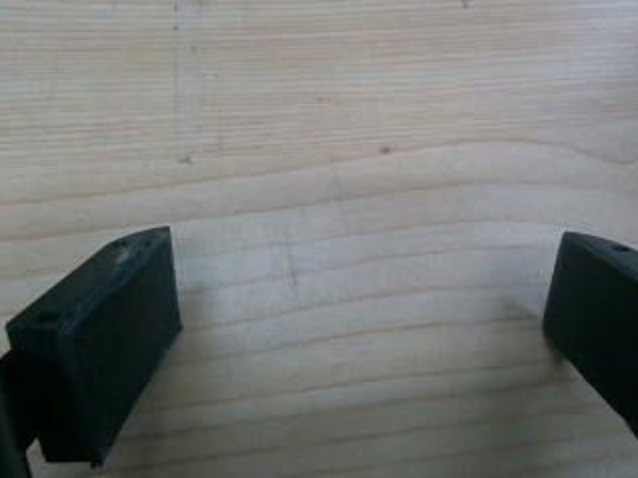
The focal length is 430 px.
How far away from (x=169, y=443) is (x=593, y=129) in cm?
13.7

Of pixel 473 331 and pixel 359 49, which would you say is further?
pixel 359 49

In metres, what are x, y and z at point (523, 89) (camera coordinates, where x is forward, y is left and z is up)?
(0.130, -0.062, 0.045)

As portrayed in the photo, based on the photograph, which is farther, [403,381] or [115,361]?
[403,381]

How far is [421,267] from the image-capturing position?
0.106 m

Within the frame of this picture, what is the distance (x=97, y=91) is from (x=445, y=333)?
119 mm

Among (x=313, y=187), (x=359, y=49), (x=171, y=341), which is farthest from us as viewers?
(x=359, y=49)

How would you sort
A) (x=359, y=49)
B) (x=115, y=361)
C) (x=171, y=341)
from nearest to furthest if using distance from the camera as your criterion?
1. (x=115, y=361)
2. (x=171, y=341)
3. (x=359, y=49)

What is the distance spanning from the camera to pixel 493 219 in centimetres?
11.1

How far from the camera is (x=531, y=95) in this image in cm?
12.9

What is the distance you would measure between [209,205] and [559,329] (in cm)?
8.7

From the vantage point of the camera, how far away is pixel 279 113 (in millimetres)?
125

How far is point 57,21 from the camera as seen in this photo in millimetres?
139

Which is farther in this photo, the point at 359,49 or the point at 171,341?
the point at 359,49

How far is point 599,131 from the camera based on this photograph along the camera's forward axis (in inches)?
4.87

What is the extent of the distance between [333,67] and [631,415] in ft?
0.372

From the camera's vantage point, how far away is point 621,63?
13.5 centimetres

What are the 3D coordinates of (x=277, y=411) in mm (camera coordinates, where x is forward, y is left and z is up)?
(91, 9, -36)

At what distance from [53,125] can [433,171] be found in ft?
0.353

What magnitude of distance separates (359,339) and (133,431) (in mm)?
51

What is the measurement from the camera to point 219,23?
14.1 cm

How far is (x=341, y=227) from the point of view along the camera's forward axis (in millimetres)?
110

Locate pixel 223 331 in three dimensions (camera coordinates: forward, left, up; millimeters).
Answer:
(99, 22, -21)
